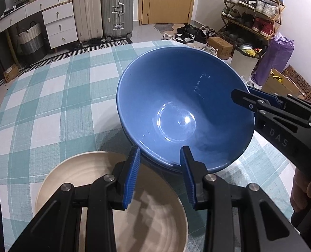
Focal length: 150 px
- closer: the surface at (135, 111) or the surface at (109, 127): The surface at (135, 111).
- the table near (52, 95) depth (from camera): 34.8 cm.
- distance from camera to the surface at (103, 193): 7.2 cm.
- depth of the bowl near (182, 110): 25.2 cm.
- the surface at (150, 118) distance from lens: 22.6 cm.
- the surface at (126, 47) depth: 51.7 cm.
